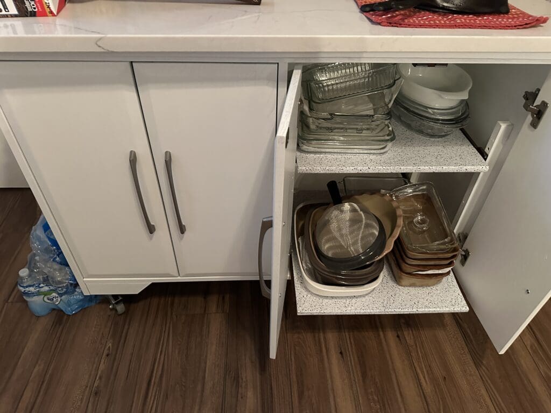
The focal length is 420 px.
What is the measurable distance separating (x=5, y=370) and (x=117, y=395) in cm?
35

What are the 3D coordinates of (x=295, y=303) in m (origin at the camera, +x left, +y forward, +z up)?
(-0.07, 1.43, -0.33)

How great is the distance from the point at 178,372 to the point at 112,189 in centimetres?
58

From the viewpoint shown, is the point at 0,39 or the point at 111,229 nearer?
the point at 0,39

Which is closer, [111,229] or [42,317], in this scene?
[111,229]

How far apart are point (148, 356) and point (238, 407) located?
32cm

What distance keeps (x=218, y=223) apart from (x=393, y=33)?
62 cm

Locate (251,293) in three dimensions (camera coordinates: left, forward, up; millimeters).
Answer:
(82, 1434, -299)

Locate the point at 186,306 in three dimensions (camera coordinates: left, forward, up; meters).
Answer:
(0.30, 1.40, -0.33)

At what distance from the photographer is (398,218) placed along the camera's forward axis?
1.14 metres

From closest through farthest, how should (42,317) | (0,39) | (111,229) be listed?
(0,39), (111,229), (42,317)

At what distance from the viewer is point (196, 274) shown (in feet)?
4.11

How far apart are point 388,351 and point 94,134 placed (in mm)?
1035

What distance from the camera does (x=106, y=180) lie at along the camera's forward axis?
3.28 ft

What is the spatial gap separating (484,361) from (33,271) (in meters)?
1.44

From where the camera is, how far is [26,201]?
1.75m

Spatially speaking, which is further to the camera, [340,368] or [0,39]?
[340,368]

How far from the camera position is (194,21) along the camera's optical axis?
0.83 m

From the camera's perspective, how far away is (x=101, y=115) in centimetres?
88

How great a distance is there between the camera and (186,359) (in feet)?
4.12

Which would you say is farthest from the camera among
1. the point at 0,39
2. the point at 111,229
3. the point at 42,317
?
the point at 42,317

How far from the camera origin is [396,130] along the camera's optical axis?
1166 millimetres

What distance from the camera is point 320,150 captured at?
107cm
